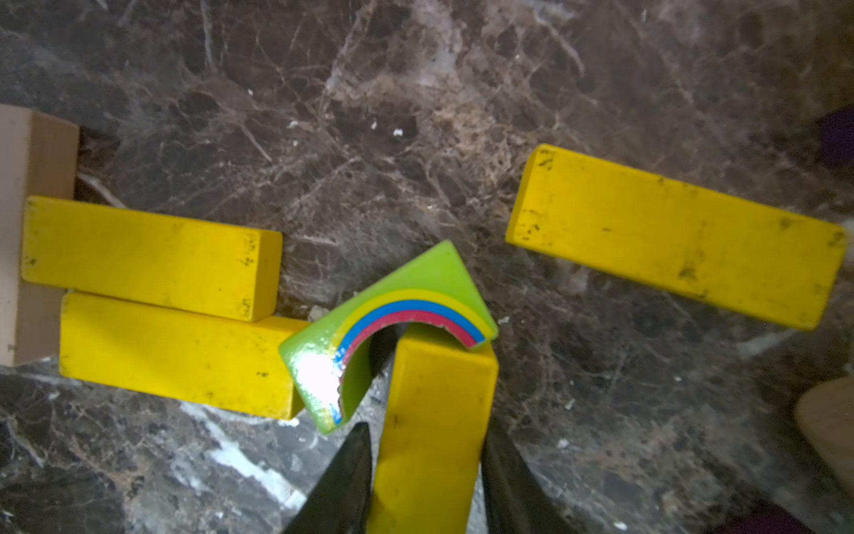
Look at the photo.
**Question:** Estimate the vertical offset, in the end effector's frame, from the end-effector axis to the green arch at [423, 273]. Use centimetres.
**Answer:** Move 5.0 centimetres up.

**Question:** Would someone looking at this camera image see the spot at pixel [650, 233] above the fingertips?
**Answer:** Yes.

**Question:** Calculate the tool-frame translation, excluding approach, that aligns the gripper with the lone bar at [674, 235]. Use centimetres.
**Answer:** Shift 7.3 centimetres right and 5.5 centimetres up.

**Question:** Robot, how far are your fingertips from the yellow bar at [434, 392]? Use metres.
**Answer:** 0.022 metres.

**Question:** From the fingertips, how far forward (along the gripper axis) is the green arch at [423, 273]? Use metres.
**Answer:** 0.009 metres.

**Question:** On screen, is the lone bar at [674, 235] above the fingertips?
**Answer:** Yes.

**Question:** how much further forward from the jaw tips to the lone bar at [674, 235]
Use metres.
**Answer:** Around 0.021 metres forward.

